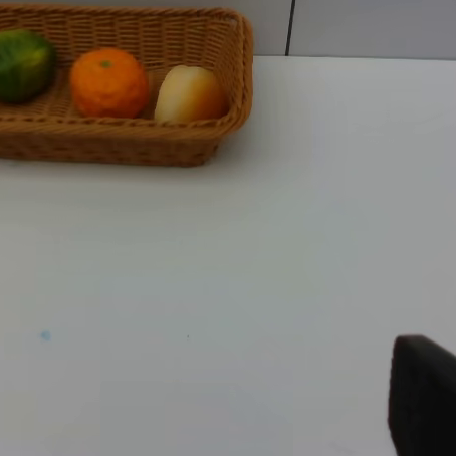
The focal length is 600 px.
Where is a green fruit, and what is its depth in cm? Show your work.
Position in the image: (14, 63)
Edge pixels: (14, 29), (14, 101)
Size in pixels = 101 - 29 = 72 px
Actual size ~ 6.8 cm
Depth = focal length * actual size / size in pixels = 600 * 6.8 / 72 = 56.7 cm
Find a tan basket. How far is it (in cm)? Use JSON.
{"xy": [45, 129], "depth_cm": 49.3}
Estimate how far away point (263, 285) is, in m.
0.459
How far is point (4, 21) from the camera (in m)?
0.627
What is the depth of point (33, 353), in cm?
42.9
